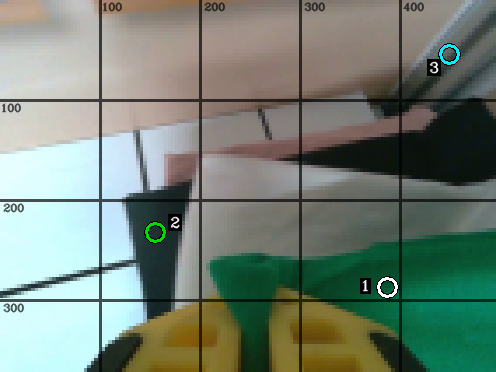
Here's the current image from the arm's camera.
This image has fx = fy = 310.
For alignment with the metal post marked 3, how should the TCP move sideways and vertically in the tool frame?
right: 14.2 centimetres, up: 6.2 centimetres

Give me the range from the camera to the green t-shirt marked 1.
about 10.7 centimetres

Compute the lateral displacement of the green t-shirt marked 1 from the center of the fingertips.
right: 4.7 centimetres

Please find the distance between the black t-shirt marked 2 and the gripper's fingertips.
about 7.5 centimetres

